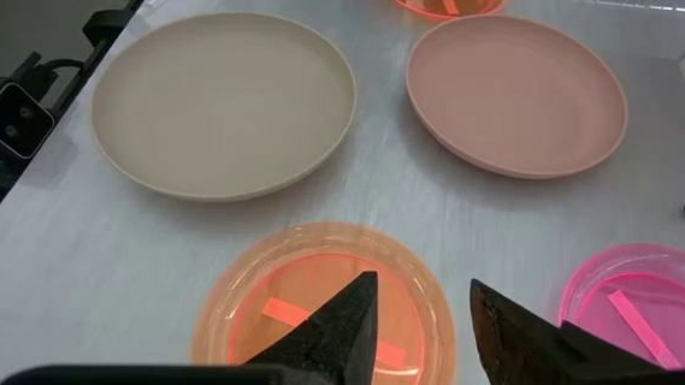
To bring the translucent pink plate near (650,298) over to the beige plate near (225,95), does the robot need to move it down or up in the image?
up
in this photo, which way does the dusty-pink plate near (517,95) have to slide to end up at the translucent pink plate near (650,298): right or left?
right
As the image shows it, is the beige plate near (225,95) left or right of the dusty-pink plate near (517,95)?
left
